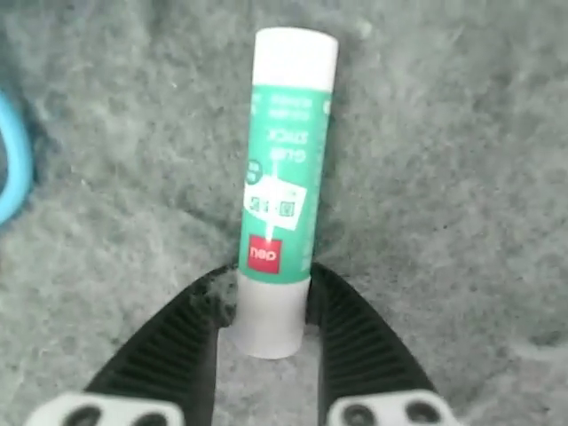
**Question:** Between the spot at pixel <297, 306> and the spot at pixel <190, 183>, what's the distance?
A) 10 centimetres B) 5 centimetres
**Answer:** B

**Question:** Between the spot at pixel <339, 102> and the spot at pixel <414, 13>, what's the distance?
A) 3 centimetres B) 5 centimetres
**Answer:** A

**Question:** Between the spot at pixel <268, 287> and the spot at pixel <133, 63>, what's the distance?
A) 21 centimetres B) 12 centimetres C) 7 centimetres
**Answer:** C

**Question:** Find the depth of the spot at pixel <133, 63>.
A) 11 centimetres B) 6 centimetres
**Answer:** A

**Question:** i need the depth for the spot at pixel <190, 183>
A) 30 centimetres B) 47 centimetres C) 11 centimetres D) 18 centimetres
**Answer:** C

